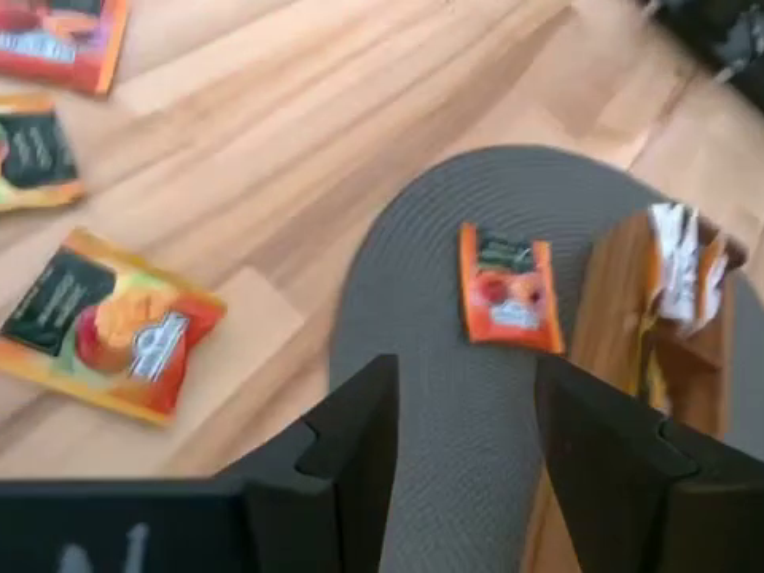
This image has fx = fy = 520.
Operator: Does the orange tea sachet at [508, 296] come before or after the image centre in a right-to-left scan?
Robot: before
Operator: Would a person facing the camera need to reach to their left to get the orange-red square sachet at [48, 40]?
Robot: no
Operator: A cursor meant for the orange tea sachet at [508, 296] was placed on the orange-red square sachet at [48, 40] by mistake. Which direction, as seen in this photo, corrects it: right or left?
Robot: right
